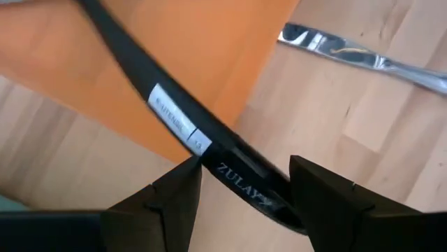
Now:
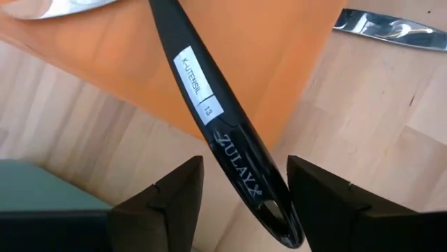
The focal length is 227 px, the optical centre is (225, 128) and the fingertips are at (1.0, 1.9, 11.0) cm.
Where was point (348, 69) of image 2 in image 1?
[293, 80]
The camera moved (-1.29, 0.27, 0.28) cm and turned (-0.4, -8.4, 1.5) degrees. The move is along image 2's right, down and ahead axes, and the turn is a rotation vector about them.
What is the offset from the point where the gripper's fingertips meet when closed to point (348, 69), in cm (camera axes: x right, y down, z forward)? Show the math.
Match in image 1: (293, 80)
Lens distortion: small
Without the rotation = (293, 80) rotated by (0.4, 8.4, -1.5) degrees = (330, 73)
Shift in x = 330 - 348 = -18 px
Pixels from centre = 330 - 225 = 105 px
Depth = (focal length * move right - pixels from centre * move ahead) / shift = (227 * (-1.29) - 105 * 0.28) / (-18) = (-292.83 - 29.4) / (-18) = -322.23 / (-18) = 17.9 cm
Right of the camera = (x - centre x) * depth / focal length = (348 - 225) * 17.9 / 227 = 9.7 cm
Down from the camera = (y - centre y) * depth / focal length = (69 - 128) * 17.9 / 227 = -4.7 cm
Offset = (right, down, depth) - fingertips = (9.7, -4.7, 17.9) - (1.0, 1.9, 11.0) = (8.7, -6.6, 6.9) cm
Between the fingers? no
